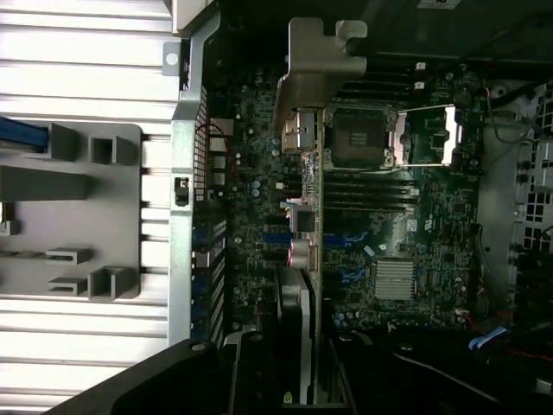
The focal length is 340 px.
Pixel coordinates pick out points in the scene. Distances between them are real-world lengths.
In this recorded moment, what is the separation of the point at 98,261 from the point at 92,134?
15.1cm

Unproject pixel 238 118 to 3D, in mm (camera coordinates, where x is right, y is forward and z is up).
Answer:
(-41, 381, 104)

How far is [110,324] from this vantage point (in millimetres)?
416

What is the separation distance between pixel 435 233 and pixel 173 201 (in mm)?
299

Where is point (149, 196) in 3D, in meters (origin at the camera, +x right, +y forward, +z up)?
(-0.150, 0.407, 0.018)

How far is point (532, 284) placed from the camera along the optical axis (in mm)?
331

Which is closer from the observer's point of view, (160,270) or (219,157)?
(219,157)

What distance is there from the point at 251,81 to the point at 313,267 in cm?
29.2

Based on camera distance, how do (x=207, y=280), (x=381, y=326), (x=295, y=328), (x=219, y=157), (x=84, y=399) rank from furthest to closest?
(x=381, y=326)
(x=219, y=157)
(x=207, y=280)
(x=295, y=328)
(x=84, y=399)

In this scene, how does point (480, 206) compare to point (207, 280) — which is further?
point (480, 206)

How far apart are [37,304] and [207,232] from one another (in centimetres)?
28.9

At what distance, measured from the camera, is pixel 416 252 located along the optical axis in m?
0.391

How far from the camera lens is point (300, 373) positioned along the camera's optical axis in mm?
125

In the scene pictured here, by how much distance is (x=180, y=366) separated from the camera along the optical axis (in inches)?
3.51

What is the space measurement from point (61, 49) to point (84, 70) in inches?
1.38

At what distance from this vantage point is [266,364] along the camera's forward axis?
90mm

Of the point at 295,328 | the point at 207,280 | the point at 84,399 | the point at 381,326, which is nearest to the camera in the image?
the point at 84,399

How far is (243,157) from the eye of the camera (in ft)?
1.252

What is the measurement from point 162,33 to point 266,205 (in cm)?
23.5

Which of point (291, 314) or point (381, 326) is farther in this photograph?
point (381, 326)

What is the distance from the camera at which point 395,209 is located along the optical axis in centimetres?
38.5

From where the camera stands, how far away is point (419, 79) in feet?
1.210

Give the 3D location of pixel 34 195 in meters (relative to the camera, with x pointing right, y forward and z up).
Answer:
(-0.221, 0.309, 0.015)
